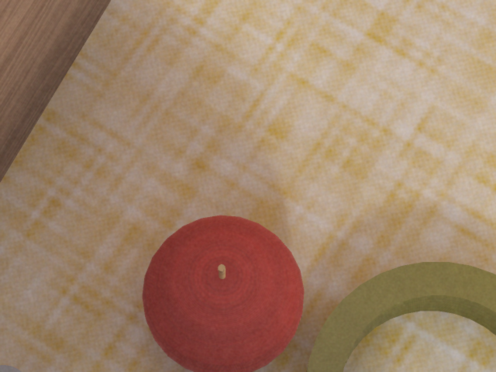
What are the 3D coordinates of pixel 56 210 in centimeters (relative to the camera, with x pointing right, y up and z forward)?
(-7.8, -1.0, 54.6)

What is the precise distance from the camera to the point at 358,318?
506 millimetres

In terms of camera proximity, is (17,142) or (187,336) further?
(17,142)

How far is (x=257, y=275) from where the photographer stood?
1.575ft

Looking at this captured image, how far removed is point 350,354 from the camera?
0.524 metres

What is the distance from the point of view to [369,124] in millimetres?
559

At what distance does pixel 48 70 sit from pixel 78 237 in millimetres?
69

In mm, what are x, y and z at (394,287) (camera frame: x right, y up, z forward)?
(56, -39, 510)

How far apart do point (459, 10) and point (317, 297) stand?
0.143 metres

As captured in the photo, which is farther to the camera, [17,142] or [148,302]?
[17,142]

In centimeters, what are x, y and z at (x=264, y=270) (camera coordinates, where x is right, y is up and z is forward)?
(0.6, -3.0, 48.2)

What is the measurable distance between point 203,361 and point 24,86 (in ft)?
0.435

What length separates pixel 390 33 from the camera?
573 mm

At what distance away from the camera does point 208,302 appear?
18.74 inches

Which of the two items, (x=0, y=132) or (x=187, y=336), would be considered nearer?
(x=187, y=336)

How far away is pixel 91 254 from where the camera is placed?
0.540 m

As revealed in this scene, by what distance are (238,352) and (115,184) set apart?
4.13 inches

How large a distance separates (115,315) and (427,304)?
4.88 inches

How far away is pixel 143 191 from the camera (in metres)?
0.549

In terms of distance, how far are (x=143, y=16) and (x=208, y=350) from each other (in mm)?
166

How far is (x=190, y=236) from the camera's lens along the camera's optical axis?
490mm
